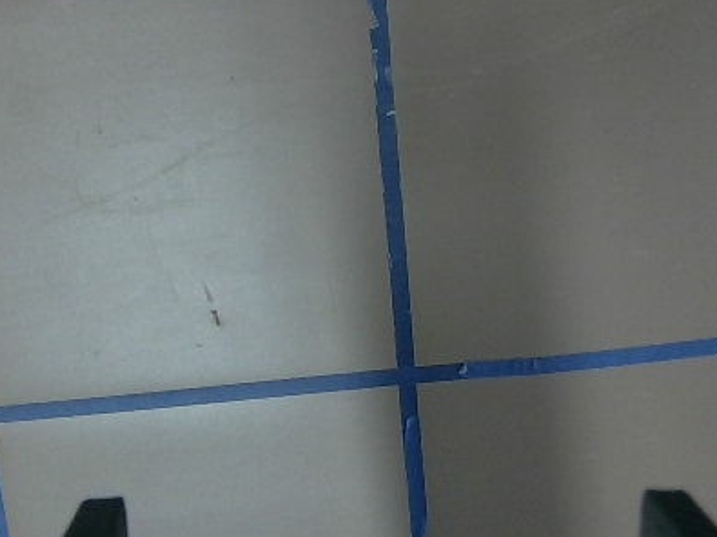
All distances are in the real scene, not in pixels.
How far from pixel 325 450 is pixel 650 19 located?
11.72 inches

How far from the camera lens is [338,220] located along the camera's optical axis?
461 mm

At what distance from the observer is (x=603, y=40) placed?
0.442 meters

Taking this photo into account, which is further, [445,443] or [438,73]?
[445,443]

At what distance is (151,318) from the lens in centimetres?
47.0

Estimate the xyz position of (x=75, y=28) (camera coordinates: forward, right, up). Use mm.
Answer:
(427, -149, 126)

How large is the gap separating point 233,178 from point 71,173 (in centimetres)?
8.8

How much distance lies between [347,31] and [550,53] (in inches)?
4.26

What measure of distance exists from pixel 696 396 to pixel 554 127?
6.99 inches

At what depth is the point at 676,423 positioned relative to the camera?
501 millimetres

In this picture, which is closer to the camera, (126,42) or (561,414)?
(126,42)

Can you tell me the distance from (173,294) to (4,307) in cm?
9.5

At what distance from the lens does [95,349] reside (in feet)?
1.552

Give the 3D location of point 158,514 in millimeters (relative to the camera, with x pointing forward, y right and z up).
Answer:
(500, -118, -144)

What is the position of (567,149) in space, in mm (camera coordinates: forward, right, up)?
(457, 113, 65)

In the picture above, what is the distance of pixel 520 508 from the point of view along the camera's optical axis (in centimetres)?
51.0

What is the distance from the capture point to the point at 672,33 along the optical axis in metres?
0.443

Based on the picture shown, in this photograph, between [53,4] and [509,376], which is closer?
[53,4]

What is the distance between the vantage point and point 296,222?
0.460 meters

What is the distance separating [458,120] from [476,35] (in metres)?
0.046

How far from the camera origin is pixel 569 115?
45.2 cm
